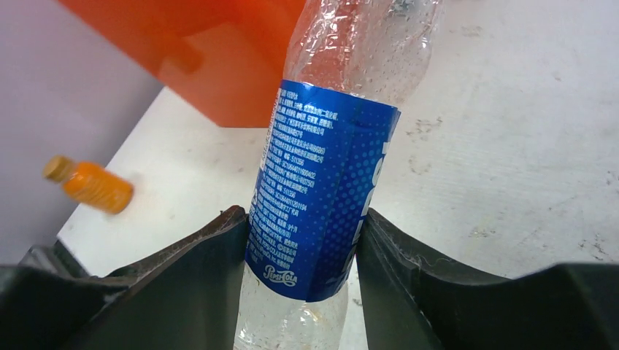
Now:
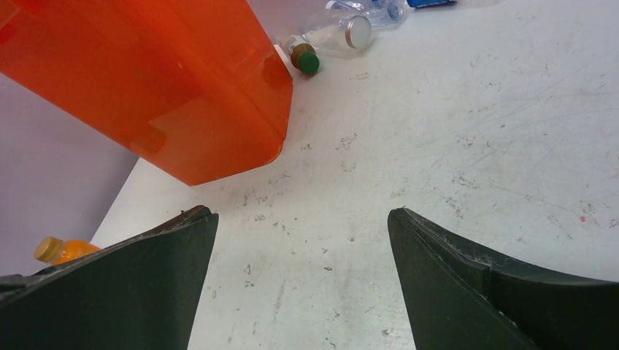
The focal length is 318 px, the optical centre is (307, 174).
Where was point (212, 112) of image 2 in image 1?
[251, 51]
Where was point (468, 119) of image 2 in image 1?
out of view
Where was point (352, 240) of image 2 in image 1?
hidden
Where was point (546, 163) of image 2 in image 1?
out of view
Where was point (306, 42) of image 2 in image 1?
out of view
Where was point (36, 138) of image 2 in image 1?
[61, 33]
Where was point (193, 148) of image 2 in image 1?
[223, 88]
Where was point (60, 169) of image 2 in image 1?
[86, 73]
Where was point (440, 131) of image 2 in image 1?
[579, 155]
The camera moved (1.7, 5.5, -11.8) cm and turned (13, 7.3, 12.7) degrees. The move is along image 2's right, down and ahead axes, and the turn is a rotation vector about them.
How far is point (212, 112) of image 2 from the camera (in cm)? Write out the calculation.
In image 1: (251, 51)
Lens distortion: small
With the camera's turn undone = (251, 51) rotated by (-13, -7.3, -12.7) degrees = (195, 144)
Parallax in y = 144 - 112 = 32 px
Pixels from centre = 144 - 174 = -30 px
Depth = (focal length * move down - pixels from centre * move ahead) / parallax = (318 * 5.5 - (-30) * (-11.8)) / 32 = (1749 - 354) / 32 = 1395 / 32 = 43.6 cm
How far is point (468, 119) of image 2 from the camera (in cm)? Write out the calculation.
In image 1: out of view, so can't triangulate
Estimated depth ~ 39.2 cm
